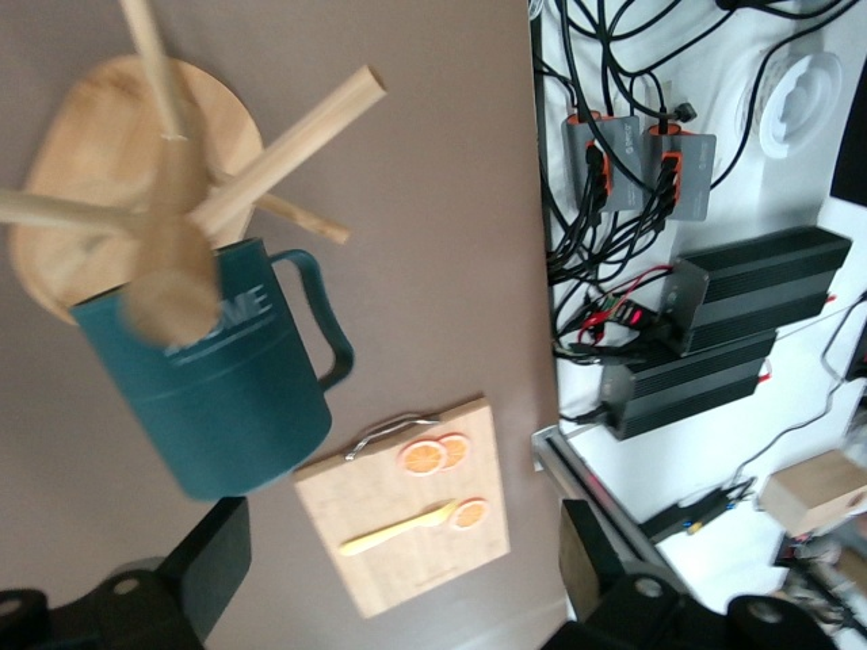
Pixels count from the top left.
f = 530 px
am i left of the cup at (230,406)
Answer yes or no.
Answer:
no
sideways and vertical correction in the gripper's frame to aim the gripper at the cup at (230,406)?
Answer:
Go 6.6cm left and 3.2cm up.
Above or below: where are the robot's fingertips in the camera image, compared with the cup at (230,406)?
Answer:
The robot's fingertips appear below the cup at (230,406) in the camera image.
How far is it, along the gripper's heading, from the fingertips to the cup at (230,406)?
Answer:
3.1cm ahead.
